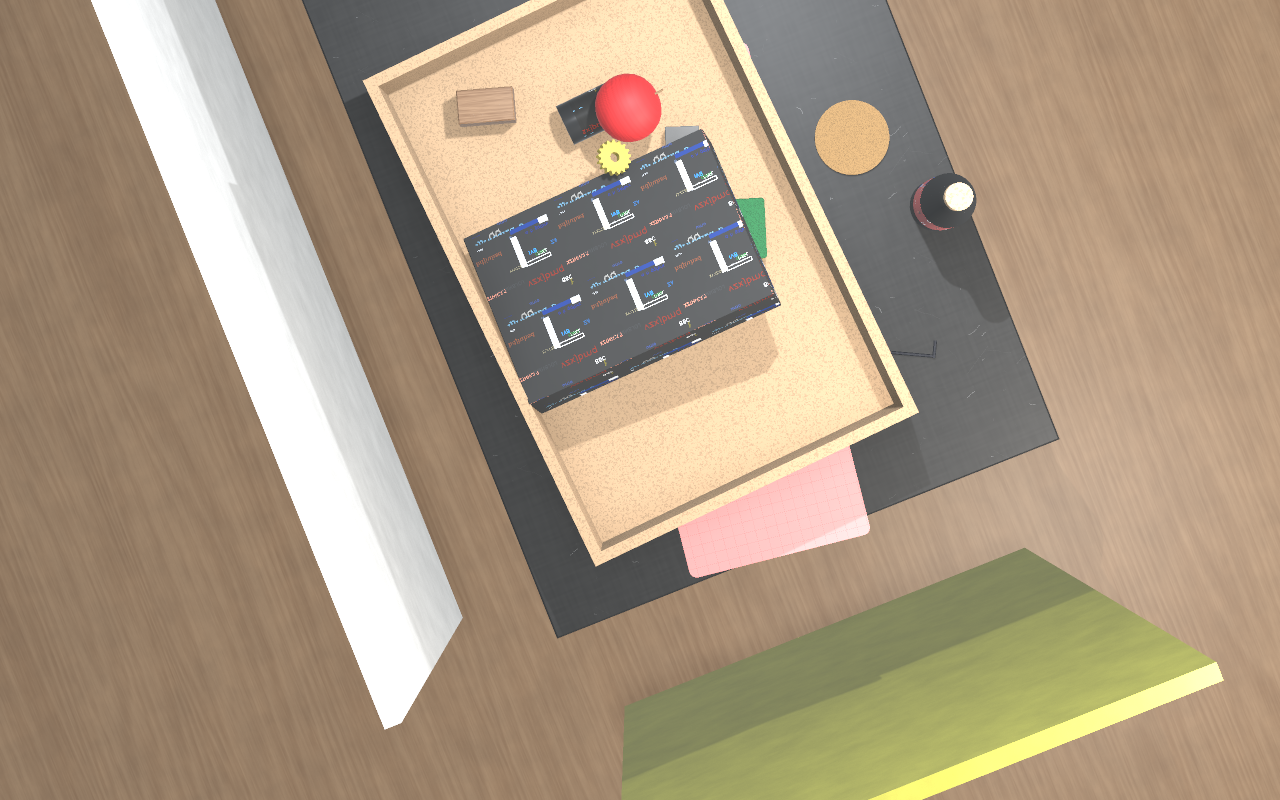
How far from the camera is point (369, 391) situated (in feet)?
13.18

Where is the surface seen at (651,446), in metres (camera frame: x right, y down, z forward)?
(0.013, 0.054, 3.127)

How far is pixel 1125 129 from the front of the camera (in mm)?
4041

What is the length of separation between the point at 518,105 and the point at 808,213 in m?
0.36

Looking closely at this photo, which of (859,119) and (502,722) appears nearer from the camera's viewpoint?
(859,119)

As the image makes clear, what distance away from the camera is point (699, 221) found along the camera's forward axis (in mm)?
3006

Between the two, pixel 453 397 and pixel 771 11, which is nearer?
pixel 771 11

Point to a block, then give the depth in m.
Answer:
[486,106], 3.068 m

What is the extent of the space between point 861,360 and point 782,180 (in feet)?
0.75

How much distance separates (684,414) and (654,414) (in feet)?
0.11

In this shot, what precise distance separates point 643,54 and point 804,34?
0.615ft

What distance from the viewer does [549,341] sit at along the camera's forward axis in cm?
301.6

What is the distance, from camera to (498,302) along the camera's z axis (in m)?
3.04

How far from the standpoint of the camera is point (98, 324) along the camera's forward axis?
404.9cm

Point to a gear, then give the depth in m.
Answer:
[607, 160], 3.020 m

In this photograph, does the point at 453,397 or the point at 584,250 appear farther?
the point at 453,397

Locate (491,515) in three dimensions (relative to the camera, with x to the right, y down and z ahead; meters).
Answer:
(-0.223, 0.174, 4.059)

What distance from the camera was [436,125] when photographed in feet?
10.22

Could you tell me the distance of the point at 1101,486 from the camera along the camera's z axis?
405.8 cm
